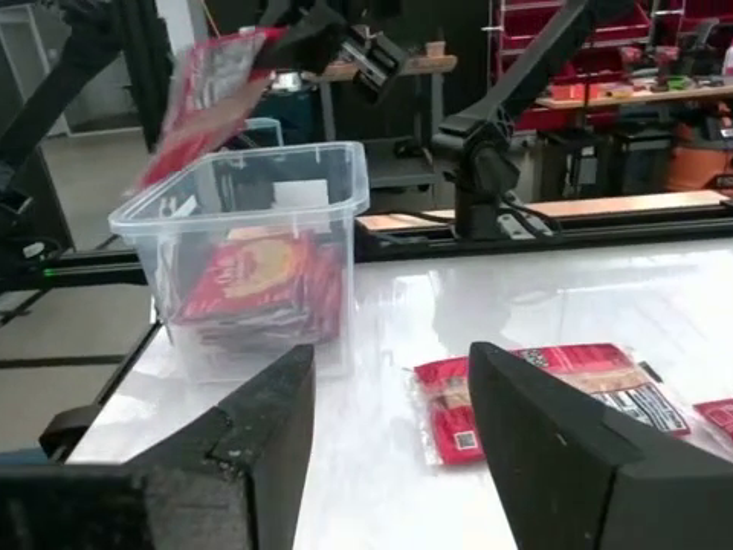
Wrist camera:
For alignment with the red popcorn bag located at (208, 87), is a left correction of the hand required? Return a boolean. True
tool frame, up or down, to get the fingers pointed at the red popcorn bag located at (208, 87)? Up.
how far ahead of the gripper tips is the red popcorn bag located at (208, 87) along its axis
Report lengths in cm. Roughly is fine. Approx. 31 cm.
